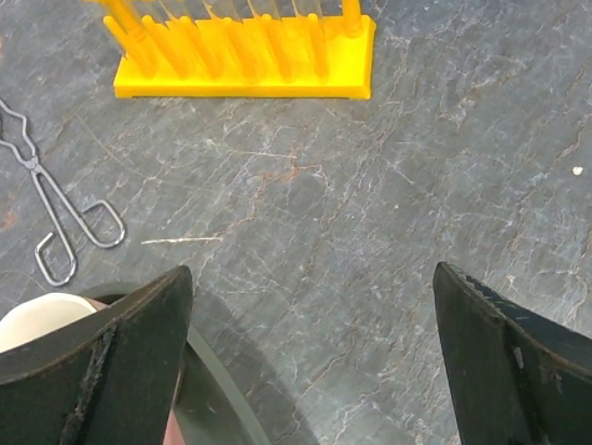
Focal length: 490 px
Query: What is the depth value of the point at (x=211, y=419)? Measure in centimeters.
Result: 34.2 centimetres.
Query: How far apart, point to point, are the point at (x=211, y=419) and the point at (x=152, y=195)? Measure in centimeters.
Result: 18.7 centimetres.
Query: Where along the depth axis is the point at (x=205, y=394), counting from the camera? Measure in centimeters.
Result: 34.7 centimetres.
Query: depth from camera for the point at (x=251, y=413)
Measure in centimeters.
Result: 28.4 centimetres.
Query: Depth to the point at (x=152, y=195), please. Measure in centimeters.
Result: 41.8 centimetres.
